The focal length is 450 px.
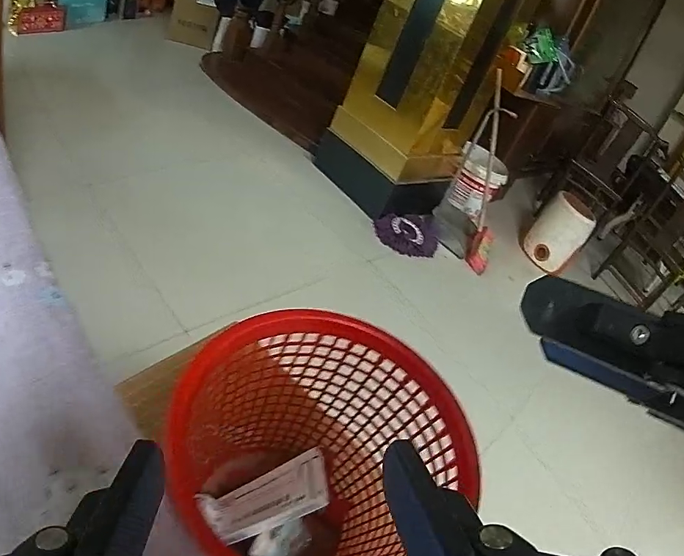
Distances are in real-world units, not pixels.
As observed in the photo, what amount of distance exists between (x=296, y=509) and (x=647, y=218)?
9.656 ft

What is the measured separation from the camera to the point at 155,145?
6.083 feet

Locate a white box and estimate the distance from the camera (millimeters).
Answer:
(271, 497), 307 millimeters

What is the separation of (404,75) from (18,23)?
320.6 cm

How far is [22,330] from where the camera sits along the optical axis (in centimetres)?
25.0

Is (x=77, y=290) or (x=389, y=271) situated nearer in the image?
(x=77, y=290)

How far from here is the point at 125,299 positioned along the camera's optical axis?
1220 millimetres

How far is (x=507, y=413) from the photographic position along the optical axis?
144.5 centimetres

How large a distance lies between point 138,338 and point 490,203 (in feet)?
7.14

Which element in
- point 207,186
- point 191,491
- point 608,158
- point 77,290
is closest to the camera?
point 191,491

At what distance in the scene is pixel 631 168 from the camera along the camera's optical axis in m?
2.63

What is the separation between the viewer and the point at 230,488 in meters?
0.37

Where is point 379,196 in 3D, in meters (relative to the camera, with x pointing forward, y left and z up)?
(1.928, -0.167, 0.353)

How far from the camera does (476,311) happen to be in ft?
5.86

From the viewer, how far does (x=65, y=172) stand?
153.6cm

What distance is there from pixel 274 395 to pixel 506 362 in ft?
4.79

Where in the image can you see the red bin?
[322, 461]

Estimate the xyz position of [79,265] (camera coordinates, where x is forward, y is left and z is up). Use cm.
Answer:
(123.8, 81.0, 5.6)

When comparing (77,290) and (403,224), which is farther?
(403,224)
